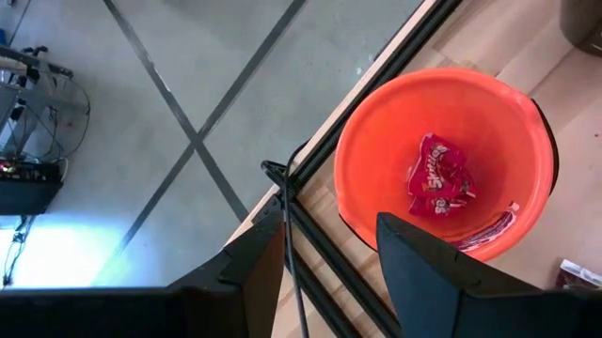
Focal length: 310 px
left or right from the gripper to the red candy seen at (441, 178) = right
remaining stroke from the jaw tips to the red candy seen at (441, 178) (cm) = 21.3
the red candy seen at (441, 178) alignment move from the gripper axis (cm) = right 14.0, down 6.5
